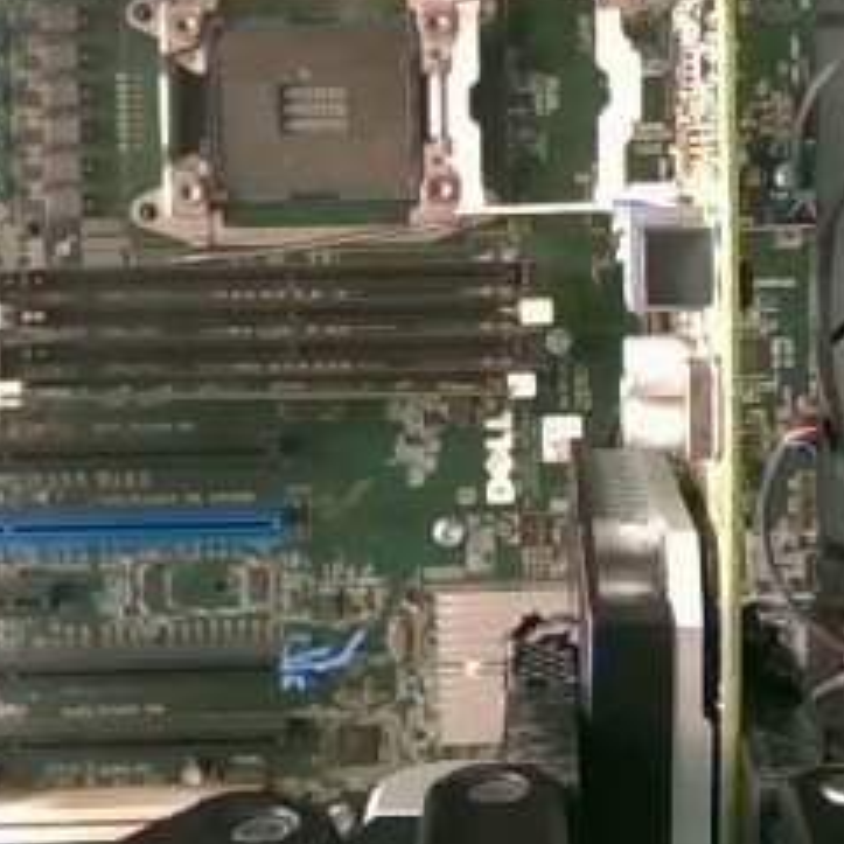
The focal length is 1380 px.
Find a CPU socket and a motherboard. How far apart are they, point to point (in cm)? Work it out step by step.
CPU socket: pixel (306, 89), depth ~ 38.7 cm
Motherboard: pixel (236, 218), depth ~ 38.8 cm
Gap in the image plane ~ 4.1 cm
Depth gap = 38.8 - 38.7 = 0.1 cm
Total distance = sqrt(gap in the image plane**2 + depth gap**2) = sqrt(4.1**2 + 0.1**2) = 4.1 cm
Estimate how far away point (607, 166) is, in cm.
34.9
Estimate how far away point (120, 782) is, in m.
0.39
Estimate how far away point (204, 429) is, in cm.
38.8
